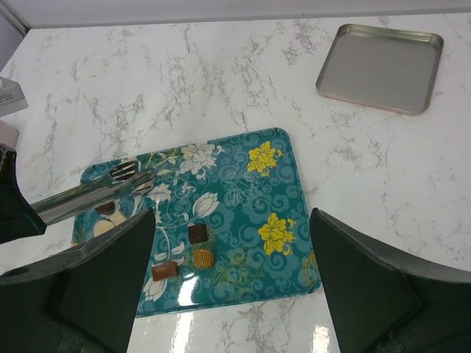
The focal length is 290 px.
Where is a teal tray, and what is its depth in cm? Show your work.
Location: (234, 184)
Opposite edges: (184, 146), (216, 306)
Size in the image = sqrt((216 - 184)^2 + (306 - 146)^2) = 163 px
Actual size: about 26.5 cm
Depth = focal length * actual size / size in the image = 290 * 26.5 / 163 = 47.1 cm
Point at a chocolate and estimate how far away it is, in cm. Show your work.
Location: (196, 232)
Opposite edges: (188, 234), (207, 234)
Size in the image = 207 - 188 = 19 px
Actual size: about 2.8 cm
Depth = focal length * actual size / size in the image = 290 * 2.8 / 19 = 42.7 cm
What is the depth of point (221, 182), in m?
0.47
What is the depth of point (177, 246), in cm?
43.8
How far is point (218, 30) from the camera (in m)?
0.65
